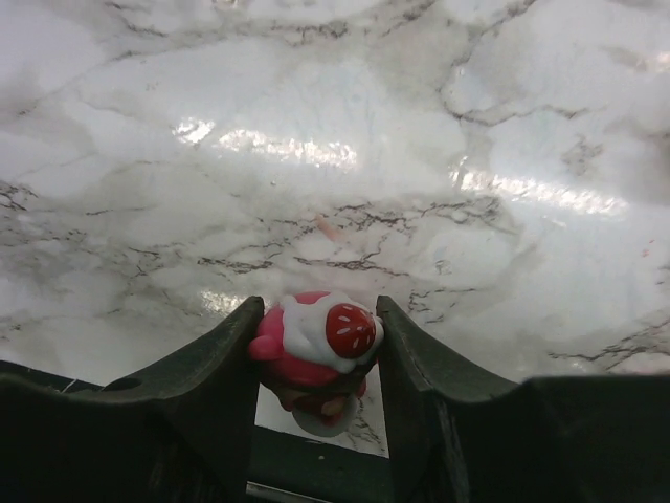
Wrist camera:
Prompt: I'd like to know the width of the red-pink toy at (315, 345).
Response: 3.5 cm

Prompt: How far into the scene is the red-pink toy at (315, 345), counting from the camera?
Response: 11.1 cm

